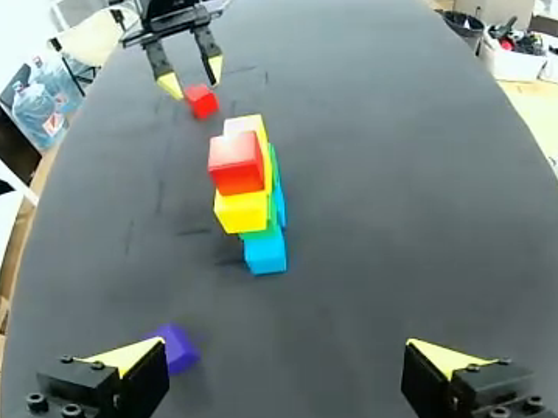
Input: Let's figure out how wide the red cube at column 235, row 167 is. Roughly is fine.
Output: 3 centimetres
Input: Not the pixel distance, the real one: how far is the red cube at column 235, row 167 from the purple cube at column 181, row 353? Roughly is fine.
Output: 15 centimetres
